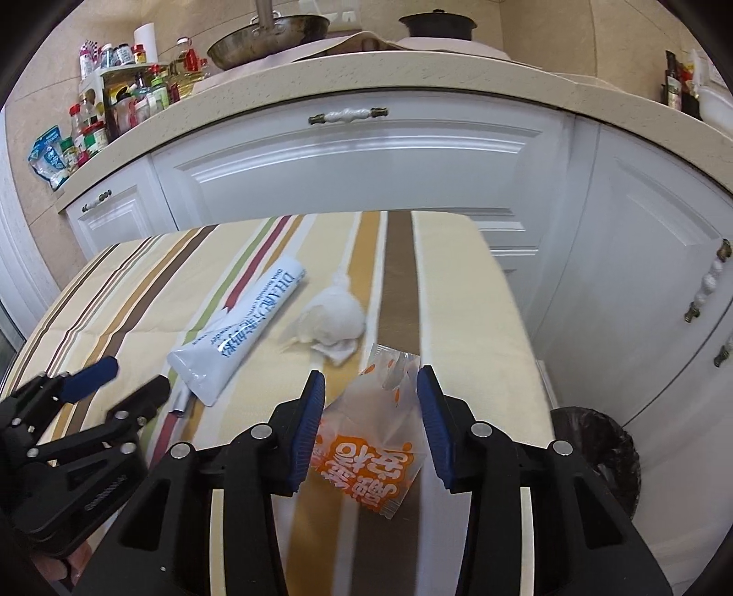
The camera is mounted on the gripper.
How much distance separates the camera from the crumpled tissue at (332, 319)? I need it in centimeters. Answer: 16.1
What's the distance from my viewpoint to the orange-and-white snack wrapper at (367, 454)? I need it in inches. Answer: 4.4
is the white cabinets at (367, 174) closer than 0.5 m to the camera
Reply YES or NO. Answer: YES
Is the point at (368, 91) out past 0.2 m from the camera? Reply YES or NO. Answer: YES
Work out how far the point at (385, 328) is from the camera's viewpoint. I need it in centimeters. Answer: 19.6
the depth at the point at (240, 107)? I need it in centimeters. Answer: 31.7
